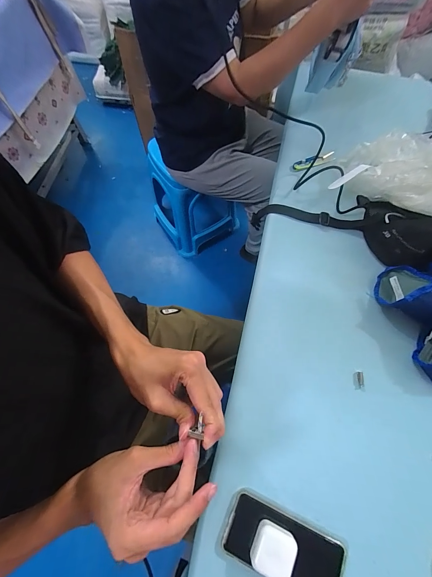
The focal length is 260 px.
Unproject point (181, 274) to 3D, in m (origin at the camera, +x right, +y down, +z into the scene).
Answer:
(-0.181, -0.074, 1.369)

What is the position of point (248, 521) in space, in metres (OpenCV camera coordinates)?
(0.048, 0.344, 0.387)

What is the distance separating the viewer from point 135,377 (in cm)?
29.7

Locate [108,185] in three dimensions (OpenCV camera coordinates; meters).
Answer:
(-0.681, -0.651, 1.647)

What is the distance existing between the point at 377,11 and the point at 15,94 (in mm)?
1551

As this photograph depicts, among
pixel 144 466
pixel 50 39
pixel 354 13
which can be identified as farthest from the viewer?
pixel 50 39

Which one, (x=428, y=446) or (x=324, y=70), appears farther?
(x=324, y=70)

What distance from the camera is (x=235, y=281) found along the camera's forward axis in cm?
132.8

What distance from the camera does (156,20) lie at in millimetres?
530

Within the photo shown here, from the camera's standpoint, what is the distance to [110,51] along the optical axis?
1613 mm

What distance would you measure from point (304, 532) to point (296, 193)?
0.609 meters

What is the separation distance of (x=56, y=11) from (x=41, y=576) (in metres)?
2.296

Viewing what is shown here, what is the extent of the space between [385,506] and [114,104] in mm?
2323

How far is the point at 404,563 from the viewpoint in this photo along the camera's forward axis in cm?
37.4

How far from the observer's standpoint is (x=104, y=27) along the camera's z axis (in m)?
1.755

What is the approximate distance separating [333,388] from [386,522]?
0.635ft

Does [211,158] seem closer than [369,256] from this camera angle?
No

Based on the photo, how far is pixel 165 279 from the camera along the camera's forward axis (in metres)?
1.364

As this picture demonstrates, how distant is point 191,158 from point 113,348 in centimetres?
70.8

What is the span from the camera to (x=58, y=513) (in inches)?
10.42

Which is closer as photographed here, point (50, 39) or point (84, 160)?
point (50, 39)

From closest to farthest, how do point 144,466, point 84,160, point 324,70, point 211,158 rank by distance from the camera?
point 144,466 < point 324,70 < point 211,158 < point 84,160

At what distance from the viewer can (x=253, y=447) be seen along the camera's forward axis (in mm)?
431
